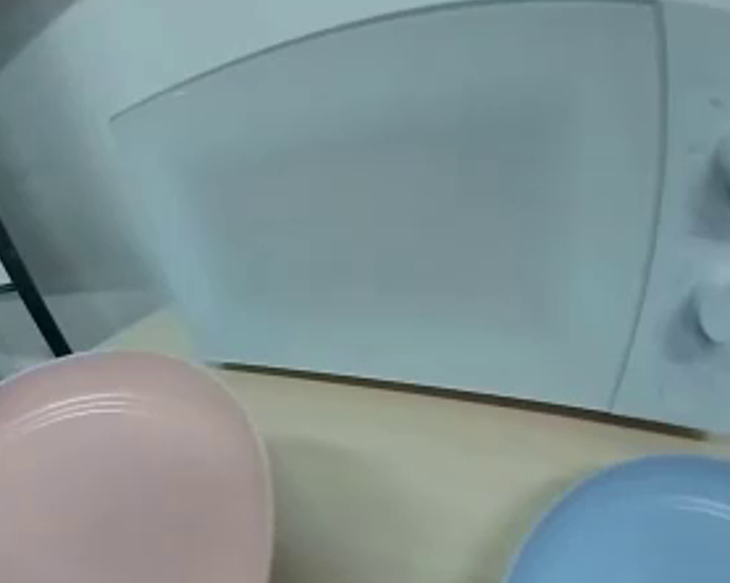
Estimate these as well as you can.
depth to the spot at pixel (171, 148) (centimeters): 27
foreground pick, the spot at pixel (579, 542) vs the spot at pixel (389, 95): spot at pixel (579, 542)
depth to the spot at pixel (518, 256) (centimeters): 24
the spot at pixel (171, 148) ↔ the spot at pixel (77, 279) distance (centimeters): 102
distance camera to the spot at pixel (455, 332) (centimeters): 28
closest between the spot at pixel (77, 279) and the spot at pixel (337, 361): spot at pixel (337, 361)
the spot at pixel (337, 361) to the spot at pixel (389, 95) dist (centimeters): 19
